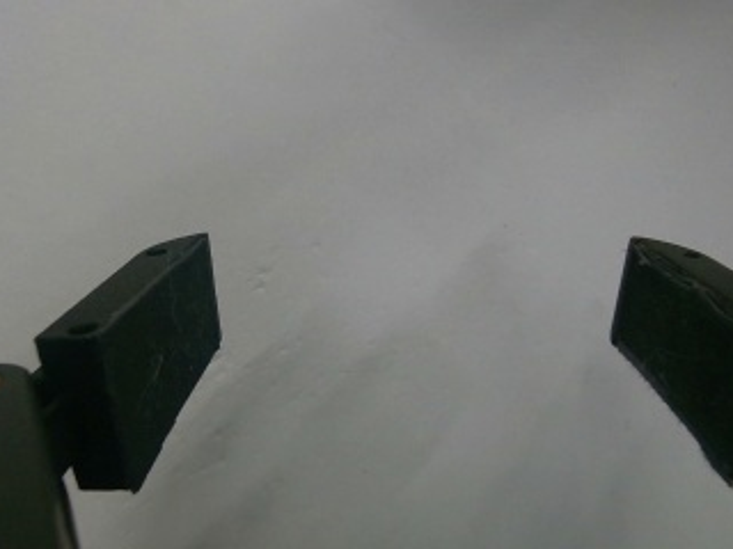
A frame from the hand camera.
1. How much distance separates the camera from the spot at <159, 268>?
3.3in
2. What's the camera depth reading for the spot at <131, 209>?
5.8in
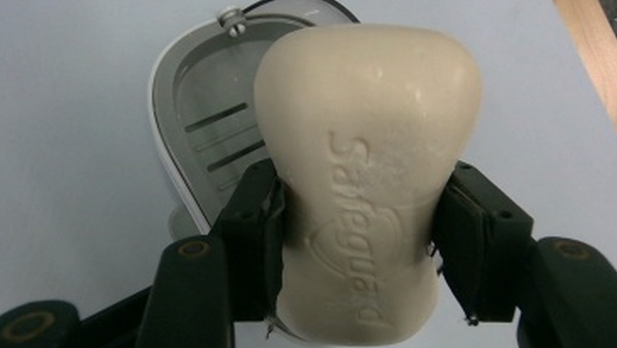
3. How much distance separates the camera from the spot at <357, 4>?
7.7in
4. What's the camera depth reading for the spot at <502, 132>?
8.2in
